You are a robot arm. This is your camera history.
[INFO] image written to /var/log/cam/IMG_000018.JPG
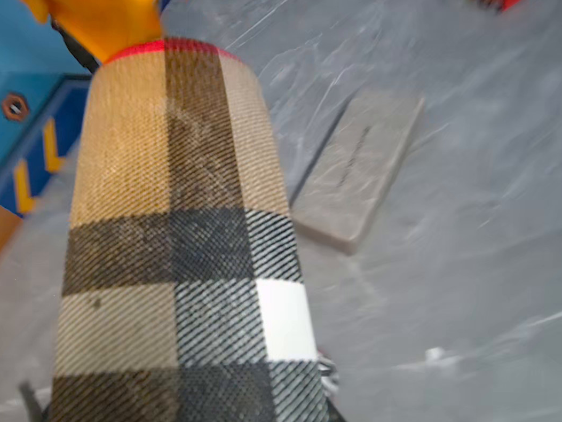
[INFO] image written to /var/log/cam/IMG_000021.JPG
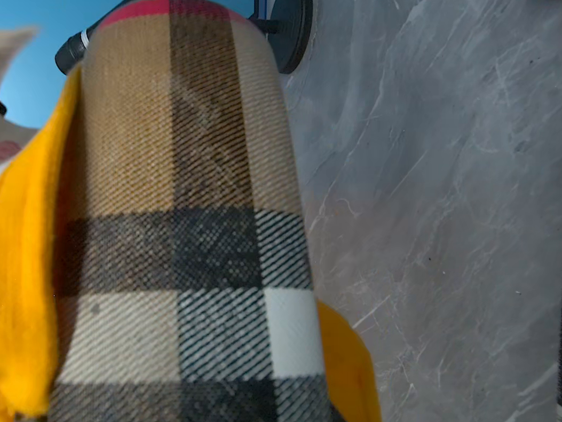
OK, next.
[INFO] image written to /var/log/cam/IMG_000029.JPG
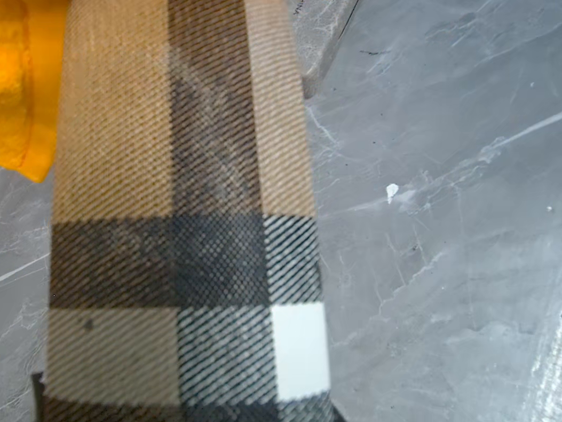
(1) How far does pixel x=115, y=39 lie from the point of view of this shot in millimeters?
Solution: 68
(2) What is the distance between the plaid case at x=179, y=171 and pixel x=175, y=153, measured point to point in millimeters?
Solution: 3
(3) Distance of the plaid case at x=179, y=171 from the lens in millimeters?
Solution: 67
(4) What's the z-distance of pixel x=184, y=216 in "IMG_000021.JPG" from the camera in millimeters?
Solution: 68
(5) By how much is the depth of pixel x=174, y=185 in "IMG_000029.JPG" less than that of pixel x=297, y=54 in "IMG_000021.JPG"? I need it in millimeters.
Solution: 444
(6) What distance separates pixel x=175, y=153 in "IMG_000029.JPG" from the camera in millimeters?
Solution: 67
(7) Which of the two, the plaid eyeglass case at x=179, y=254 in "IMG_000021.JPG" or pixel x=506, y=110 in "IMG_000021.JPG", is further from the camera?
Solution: pixel x=506, y=110 in "IMG_000021.JPG"
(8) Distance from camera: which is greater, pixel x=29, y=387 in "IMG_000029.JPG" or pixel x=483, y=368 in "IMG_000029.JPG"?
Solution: pixel x=29, y=387 in "IMG_000029.JPG"
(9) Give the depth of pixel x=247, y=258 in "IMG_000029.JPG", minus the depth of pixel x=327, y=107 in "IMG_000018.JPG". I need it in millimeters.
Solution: -385
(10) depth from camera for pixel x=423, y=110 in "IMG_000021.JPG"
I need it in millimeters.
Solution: 331
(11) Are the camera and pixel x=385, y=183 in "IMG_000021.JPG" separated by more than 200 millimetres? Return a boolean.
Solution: true
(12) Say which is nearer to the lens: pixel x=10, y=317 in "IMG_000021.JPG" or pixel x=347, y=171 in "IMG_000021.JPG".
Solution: pixel x=10, y=317 in "IMG_000021.JPG"
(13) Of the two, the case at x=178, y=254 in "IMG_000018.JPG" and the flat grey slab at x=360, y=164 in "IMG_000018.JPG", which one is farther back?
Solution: flat grey slab
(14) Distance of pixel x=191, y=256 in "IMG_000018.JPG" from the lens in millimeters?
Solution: 69
